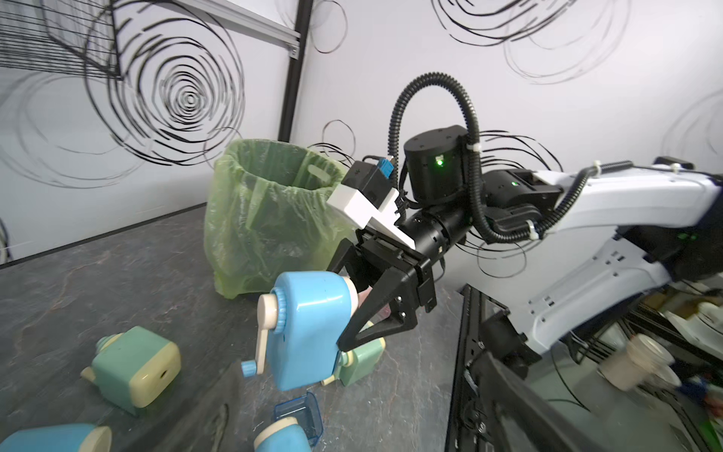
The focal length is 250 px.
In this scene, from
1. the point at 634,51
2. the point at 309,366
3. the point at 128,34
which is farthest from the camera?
the point at 634,51

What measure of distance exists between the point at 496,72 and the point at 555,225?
1.491 feet

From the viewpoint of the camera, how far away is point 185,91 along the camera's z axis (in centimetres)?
54.6

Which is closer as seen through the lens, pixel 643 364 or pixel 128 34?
pixel 128 34

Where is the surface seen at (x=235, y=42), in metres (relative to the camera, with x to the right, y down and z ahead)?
(-0.291, -0.409, 0.592)

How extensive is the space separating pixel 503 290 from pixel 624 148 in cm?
40.9

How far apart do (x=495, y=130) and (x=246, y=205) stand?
59.0 centimetres

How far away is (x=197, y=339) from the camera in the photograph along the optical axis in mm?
398

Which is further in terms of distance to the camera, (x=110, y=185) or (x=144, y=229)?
(x=144, y=229)

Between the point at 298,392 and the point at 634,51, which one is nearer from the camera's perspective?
the point at 298,392

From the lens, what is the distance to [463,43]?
58.8 cm

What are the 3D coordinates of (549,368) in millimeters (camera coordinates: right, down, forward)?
(448, 309, 592)

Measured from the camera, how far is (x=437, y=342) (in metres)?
0.551

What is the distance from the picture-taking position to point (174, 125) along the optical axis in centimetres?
55.7

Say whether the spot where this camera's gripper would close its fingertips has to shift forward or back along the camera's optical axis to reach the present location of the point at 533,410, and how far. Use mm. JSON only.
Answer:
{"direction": "back", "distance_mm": 29}

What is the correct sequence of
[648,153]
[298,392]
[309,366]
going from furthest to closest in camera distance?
[648,153], [298,392], [309,366]

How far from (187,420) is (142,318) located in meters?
0.452

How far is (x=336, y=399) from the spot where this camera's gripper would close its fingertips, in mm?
360

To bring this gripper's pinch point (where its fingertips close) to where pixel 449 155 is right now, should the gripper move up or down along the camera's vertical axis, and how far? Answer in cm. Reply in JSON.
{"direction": "up", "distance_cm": 11.7}

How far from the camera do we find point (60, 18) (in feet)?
1.178

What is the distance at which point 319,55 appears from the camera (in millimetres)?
740

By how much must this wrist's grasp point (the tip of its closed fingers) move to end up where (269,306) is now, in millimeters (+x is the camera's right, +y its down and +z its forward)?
(-69, 7, 101)

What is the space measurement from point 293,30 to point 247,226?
637mm

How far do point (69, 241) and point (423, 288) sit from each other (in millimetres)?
657

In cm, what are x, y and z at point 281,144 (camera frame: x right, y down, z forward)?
(-15.3, -15.5, 49.7)

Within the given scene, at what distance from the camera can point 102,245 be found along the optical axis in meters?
0.478

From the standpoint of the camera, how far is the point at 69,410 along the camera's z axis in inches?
11.54
